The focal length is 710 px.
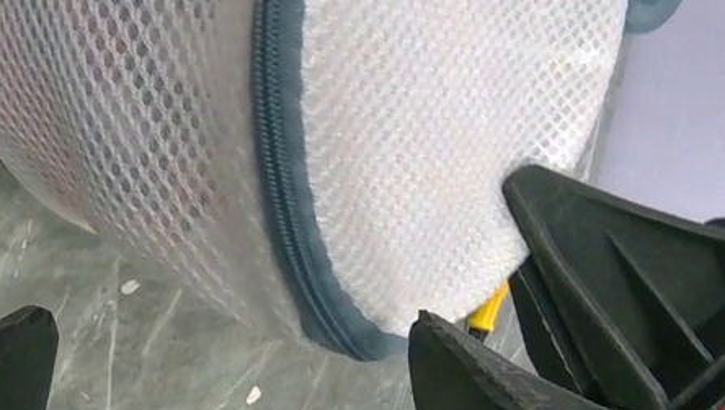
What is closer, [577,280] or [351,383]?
[577,280]

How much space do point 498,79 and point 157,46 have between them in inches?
3.66

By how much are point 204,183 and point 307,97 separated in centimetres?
2.9

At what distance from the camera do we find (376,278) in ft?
0.56

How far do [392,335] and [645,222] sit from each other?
0.10 m

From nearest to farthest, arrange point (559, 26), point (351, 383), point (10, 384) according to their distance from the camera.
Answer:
point (10, 384) → point (559, 26) → point (351, 383)

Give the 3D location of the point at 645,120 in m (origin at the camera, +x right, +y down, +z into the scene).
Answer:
(0.265, -0.080, 0.719)

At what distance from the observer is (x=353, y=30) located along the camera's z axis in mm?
143

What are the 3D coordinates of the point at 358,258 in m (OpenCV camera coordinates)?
(-0.001, 0.012, 0.163)

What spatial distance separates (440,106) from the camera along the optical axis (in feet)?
0.57

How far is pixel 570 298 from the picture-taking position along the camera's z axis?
0.708 feet

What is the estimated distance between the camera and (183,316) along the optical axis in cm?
29.8

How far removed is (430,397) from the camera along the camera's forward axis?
0.13m

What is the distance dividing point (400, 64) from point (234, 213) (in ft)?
0.16

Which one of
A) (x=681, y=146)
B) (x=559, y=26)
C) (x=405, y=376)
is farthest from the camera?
(x=681, y=146)

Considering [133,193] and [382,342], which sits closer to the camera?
[133,193]

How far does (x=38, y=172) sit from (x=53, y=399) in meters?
0.11

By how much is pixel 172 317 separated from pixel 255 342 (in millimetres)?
60

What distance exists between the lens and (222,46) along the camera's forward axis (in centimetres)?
13.0

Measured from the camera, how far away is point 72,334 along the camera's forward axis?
253 mm

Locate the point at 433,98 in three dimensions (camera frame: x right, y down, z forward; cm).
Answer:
(1.6, -2.5, 17.2)

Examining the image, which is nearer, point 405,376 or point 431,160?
point 431,160

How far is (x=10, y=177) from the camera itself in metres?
0.22
